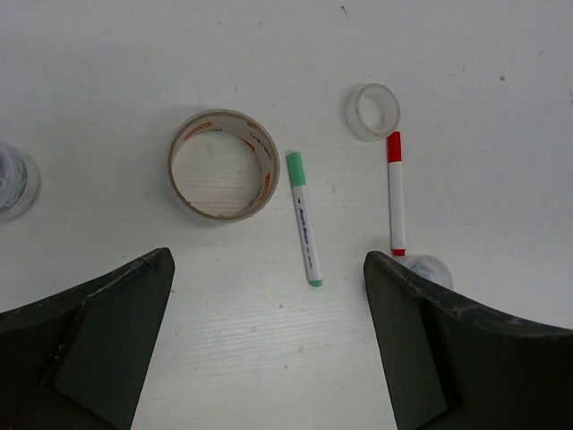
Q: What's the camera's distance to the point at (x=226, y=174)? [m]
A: Depth: 0.305 m.
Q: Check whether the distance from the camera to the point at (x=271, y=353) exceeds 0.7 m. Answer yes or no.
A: No.
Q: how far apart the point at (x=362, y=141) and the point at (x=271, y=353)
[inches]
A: Best guess: 8.5 in.
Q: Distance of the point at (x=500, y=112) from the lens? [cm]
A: Its depth is about 39.8 cm.
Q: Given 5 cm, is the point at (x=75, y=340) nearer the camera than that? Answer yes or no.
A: No.
